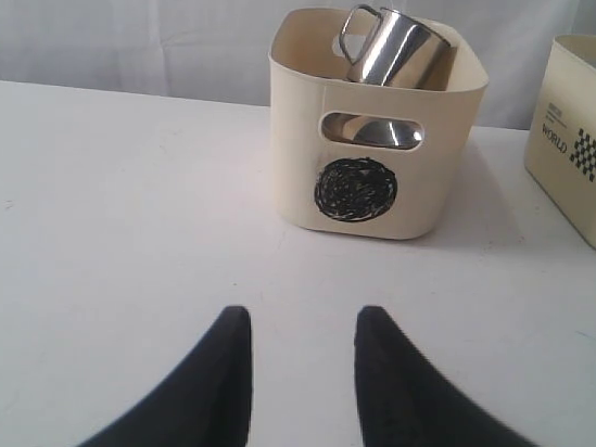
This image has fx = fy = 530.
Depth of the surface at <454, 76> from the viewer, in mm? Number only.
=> 517
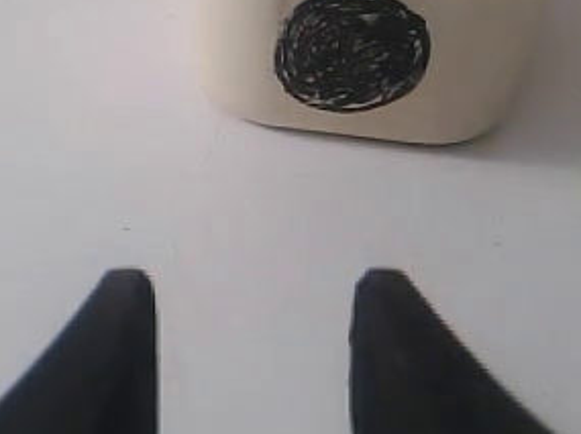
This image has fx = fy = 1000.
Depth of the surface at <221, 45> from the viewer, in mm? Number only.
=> 449
